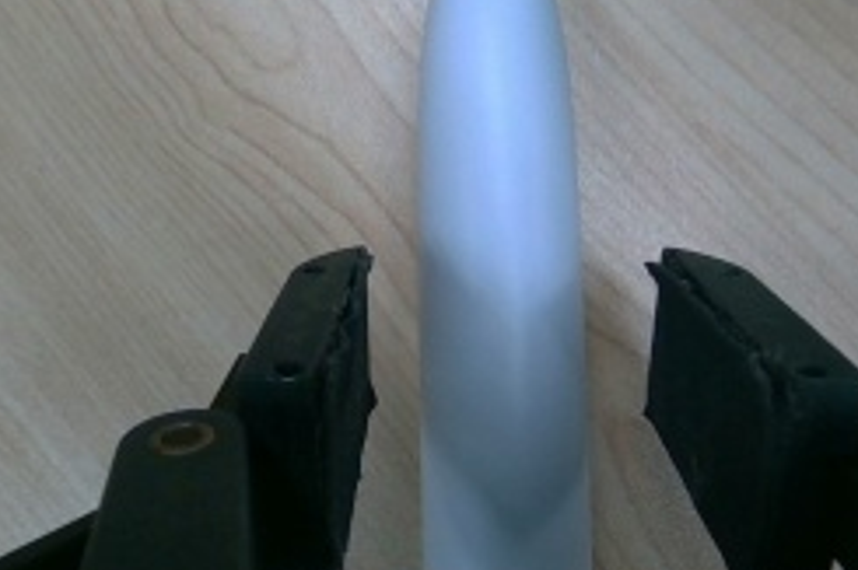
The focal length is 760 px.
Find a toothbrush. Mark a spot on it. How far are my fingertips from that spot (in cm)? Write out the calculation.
Where the fingertips would meet: at (507, 302), depth ~ 11.2 cm
Toothbrush: at (506, 522), depth ~ 10.8 cm
Forward = object depth - fingertip depth = 10.8 - 11.2 = -0.4 cm
Right of the fingertips ~ 0.0 cm
Down from the fingertips ~ 3.1 cm
Distance = sqrt(forward**2 + right**2 + down**2) = sqrt((-0.4)**2 + 0.0**2 + 3.1**2) = 3.1 cm
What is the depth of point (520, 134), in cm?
11.0
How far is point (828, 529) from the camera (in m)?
0.072
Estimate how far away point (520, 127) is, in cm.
11.0
